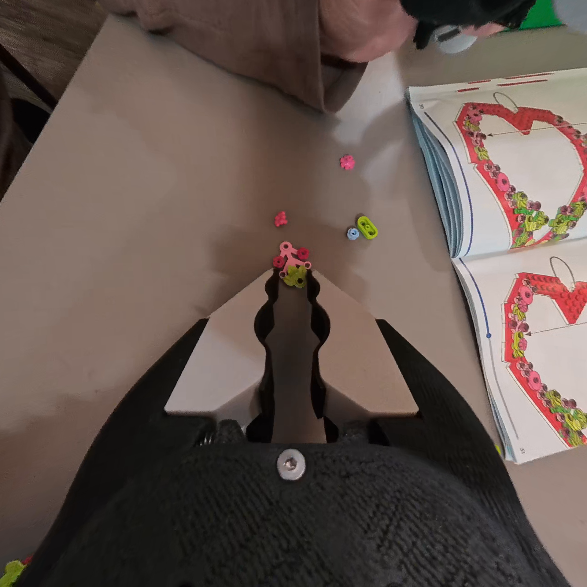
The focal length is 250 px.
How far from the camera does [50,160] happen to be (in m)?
0.16

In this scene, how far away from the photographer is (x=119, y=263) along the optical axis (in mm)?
152

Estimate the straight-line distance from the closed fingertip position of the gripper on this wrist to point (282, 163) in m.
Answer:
0.08

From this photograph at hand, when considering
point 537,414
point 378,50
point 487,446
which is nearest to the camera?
point 487,446

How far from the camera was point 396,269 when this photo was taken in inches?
6.30

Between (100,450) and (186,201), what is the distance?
0.14 m

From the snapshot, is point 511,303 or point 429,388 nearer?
point 429,388

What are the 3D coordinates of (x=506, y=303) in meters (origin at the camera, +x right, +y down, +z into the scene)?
(0.131, 0.006, 0.152)

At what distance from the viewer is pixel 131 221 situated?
0.511 ft

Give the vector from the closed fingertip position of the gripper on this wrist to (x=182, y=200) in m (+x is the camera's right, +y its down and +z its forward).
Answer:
(-0.072, -0.047, 0.006)

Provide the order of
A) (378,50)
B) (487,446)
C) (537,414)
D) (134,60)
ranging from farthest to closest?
(134,60), (537,414), (378,50), (487,446)

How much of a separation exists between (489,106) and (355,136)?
92mm

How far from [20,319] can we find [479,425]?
0.732 feet

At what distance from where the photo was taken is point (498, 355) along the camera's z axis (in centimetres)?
15.1

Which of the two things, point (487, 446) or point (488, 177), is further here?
point (488, 177)

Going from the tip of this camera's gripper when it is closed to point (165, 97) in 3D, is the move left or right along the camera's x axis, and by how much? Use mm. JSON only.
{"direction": "left", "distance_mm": 87}

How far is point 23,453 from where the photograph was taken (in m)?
0.14

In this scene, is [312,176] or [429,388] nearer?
[429,388]

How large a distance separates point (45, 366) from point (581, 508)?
0.32 metres

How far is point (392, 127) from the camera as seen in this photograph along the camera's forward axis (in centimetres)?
17.4

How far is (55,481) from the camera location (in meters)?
0.13

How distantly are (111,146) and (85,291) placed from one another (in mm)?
96

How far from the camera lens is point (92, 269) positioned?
15.1 cm

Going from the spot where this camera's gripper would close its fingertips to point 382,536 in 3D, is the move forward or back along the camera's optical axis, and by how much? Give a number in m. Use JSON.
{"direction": "back", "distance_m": 0.112}

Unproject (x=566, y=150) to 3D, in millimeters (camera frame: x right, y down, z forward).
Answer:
(174, -91, 157)

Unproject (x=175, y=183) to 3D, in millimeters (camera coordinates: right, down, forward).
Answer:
(-77, -72, 161)
